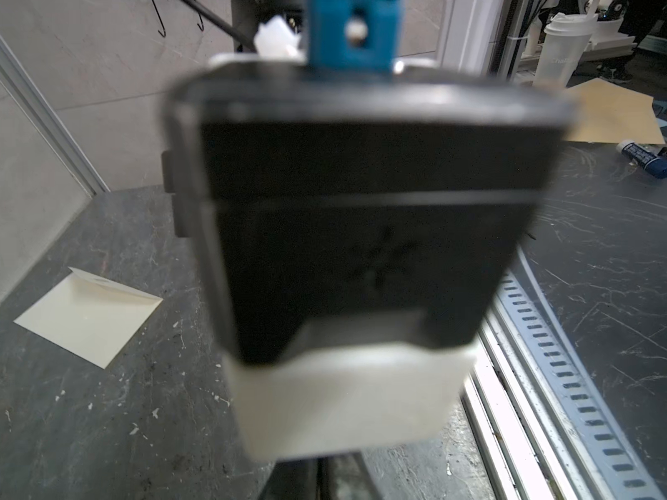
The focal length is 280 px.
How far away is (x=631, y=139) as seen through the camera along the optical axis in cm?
59.0

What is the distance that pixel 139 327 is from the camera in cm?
40.7

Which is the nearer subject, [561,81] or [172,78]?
[172,78]

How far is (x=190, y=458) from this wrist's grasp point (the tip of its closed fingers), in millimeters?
296

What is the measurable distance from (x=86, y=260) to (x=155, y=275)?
171 mm

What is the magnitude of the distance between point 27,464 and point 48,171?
22.43 inches

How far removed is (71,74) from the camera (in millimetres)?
546

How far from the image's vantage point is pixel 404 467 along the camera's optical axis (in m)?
0.283

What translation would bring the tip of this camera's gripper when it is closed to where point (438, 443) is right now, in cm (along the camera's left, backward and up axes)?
(-10.9, -19.7, -13.4)

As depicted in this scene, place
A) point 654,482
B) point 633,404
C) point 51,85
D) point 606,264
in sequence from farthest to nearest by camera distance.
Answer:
point 51,85, point 606,264, point 633,404, point 654,482

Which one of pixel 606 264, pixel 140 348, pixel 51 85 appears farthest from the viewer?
pixel 51 85

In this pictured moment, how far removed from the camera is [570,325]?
0.359 meters

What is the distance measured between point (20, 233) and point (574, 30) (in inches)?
47.20

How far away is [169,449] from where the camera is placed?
30.4 centimetres

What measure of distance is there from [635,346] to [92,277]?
78.5 centimetres

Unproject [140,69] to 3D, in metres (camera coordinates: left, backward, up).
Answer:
(0.410, -0.555, 0.357)

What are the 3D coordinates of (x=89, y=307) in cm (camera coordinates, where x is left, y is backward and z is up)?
(39.7, -43.8, -8.7)

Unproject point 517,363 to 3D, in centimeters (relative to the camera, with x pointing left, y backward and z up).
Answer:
(-20.9, -33.5, -12.1)

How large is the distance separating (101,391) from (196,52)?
582 mm

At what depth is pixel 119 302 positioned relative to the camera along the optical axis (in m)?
0.440

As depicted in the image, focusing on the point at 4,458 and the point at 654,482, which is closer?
the point at 654,482

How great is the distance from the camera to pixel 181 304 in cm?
42.8

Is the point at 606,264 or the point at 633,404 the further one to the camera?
the point at 606,264

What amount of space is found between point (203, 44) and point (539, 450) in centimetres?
77.5

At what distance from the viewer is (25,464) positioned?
0.995ft

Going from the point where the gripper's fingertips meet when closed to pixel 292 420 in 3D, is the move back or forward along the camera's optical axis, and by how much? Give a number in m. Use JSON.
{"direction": "back", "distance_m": 0.055}

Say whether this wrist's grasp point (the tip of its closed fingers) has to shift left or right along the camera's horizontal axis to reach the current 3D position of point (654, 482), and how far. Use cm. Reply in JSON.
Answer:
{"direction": "right", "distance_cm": 28.1}
